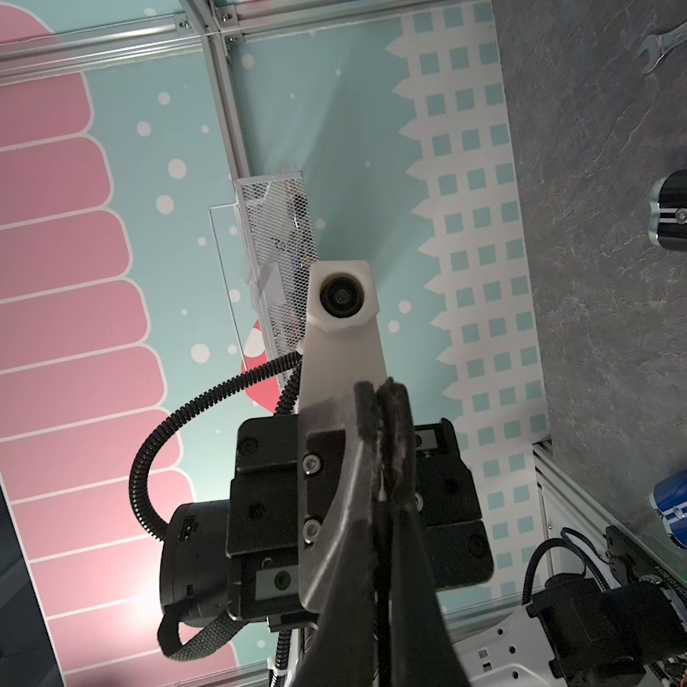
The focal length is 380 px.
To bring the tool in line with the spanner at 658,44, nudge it right.
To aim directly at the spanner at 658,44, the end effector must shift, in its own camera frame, up.
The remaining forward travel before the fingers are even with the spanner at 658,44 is 31.0 centimeters.
